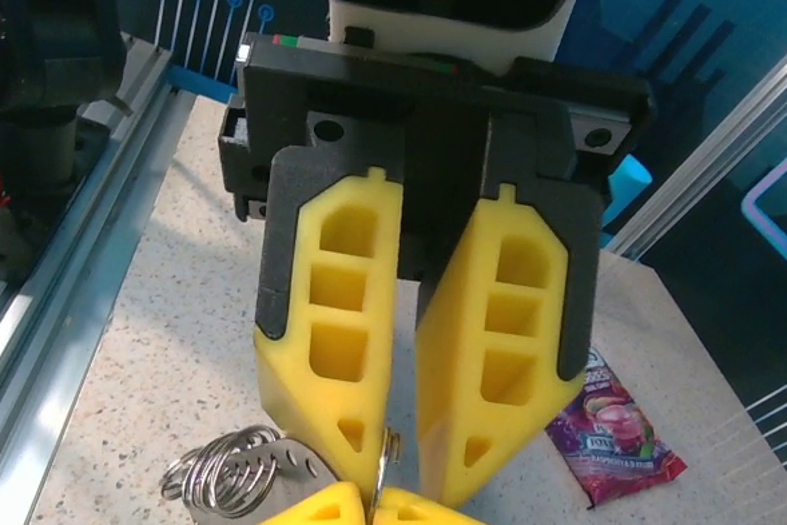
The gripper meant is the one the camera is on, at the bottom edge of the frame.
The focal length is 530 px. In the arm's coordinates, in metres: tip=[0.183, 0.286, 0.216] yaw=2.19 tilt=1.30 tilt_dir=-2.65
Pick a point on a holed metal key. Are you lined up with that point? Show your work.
Holed metal key: pixel (293, 462)
Spot straight below the gripper: below the picture
Offset right in the picture ≈ -0.013 m
Offset up in the picture ≈ 0.011 m
Picture right, in the arm's axes = (cos(yaw), sin(yaw)) = (cos(2.19), sin(2.19)) = (-0.580, 0.814)
Picture up, in the arm's axes = (-sin(yaw), cos(yaw)) = (-0.814, -0.580)
Move = offset right × picture right + offset up × picture up = -0.013 × (-0.580, 0.814) + 0.011 × (-0.814, -0.580) = (-0.001, -0.017) m
Goal = tip + move = (0.183, 0.286) + (-0.001, -0.017) = (0.182, 0.269) m
Length of the move = √((-0.001)² + (-0.017)²) = 0.017 m
Lined up (within 0.02 m)? 0.017 < 0.02, so yes
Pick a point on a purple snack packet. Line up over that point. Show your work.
Purple snack packet: pixel (609, 436)
Spot straight below the gripper: below the picture
Offset right in the picture ≈ 0.301 m
Offset up in the picture ≈ 0.205 m
Picture right, in the arm's axes = (cos(yaw), sin(yaw)) = (cos(2.19), sin(2.19)) = (-0.580, 0.814)
Picture up, in the arm's axes = (-sin(yaw), cos(yaw)) = (-0.814, -0.580)
Move = offset right × picture right + offset up × picture up = 0.301 × (-0.580, 0.814) + 0.205 × (-0.814, -0.580) = (-0.341, 0.126) m
Goal = tip + move = (0.183, 0.286) + (-0.341, 0.126) = (-0.158, 0.412) m
Length of the move = √((-0.341)² + 0.126²) = 0.364 m
Already lined up (within 0.02 m)? 0.364 ≥ 0.02, so no
